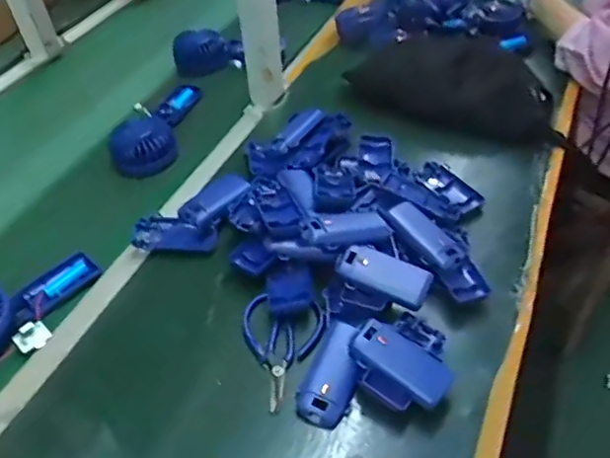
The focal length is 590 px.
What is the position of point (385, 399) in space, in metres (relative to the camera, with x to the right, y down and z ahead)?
(0.072, 0.151, 0.521)

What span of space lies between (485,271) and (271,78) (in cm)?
40.6

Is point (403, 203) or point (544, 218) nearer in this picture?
point (403, 203)

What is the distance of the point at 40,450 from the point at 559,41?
888 millimetres

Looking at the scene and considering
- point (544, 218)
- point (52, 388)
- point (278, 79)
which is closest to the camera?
point (52, 388)

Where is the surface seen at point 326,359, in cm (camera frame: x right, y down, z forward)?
(2.0, 12.2, 54.6)

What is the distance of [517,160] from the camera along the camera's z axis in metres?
0.776

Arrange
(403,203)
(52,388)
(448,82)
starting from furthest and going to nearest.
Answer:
(448,82), (403,203), (52,388)

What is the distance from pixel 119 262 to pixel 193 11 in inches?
20.88

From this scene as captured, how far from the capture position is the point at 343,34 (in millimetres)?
1018

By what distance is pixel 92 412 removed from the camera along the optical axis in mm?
532

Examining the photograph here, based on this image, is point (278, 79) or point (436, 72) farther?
point (436, 72)

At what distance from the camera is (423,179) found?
72.9cm

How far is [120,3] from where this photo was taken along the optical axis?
1.068 meters

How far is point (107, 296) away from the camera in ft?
2.084

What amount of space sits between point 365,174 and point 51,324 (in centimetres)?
39.1

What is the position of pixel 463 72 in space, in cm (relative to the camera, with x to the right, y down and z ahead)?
(24.2, -23.9, 89.7)

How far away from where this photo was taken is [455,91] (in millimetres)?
914

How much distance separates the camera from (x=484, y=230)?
2.203 ft

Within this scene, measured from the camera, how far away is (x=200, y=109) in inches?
39.32

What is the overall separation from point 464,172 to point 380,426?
35.5 centimetres

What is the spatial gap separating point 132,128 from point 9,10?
0.410 meters
